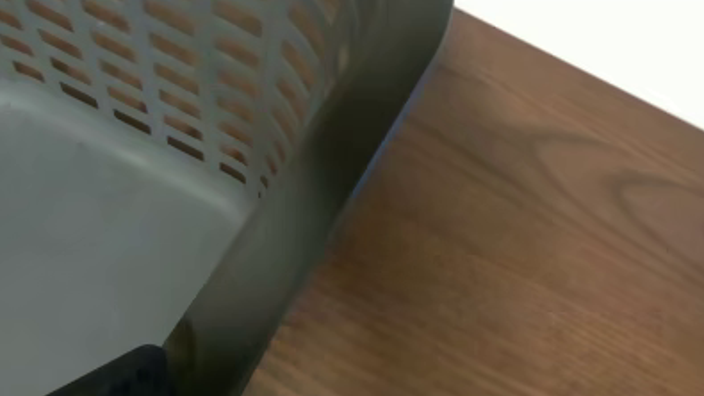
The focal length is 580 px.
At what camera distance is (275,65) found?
0.254 meters

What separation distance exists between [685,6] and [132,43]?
381 millimetres

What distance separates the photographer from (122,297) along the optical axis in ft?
1.243

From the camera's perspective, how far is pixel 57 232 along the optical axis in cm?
38.9

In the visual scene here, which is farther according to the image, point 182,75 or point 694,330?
point 694,330

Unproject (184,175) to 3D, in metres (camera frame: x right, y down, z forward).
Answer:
(-0.109, -0.015, 0.405)

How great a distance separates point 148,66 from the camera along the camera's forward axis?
318 mm

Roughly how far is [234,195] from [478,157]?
189 millimetres

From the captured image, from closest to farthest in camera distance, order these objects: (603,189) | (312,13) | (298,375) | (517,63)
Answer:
1. (312,13)
2. (298,375)
3. (603,189)
4. (517,63)

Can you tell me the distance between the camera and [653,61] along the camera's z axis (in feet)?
1.511

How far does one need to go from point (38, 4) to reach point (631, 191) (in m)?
0.430

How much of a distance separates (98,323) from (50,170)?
105 millimetres

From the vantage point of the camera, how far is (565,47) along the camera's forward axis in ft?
1.615

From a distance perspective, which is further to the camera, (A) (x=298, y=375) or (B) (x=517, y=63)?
(B) (x=517, y=63)

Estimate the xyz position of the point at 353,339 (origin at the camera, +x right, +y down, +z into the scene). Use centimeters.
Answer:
(0.3, 9.4, 39.2)

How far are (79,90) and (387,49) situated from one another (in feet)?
0.989

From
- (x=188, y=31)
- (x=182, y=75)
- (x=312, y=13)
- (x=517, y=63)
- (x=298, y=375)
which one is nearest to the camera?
(x=312, y=13)

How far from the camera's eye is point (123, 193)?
400mm

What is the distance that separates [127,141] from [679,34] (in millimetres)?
419

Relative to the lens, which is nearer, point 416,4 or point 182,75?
point 416,4

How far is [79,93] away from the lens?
395mm

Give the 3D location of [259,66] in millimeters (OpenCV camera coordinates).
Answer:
(-40, -59, 267)

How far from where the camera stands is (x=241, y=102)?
30.2 cm
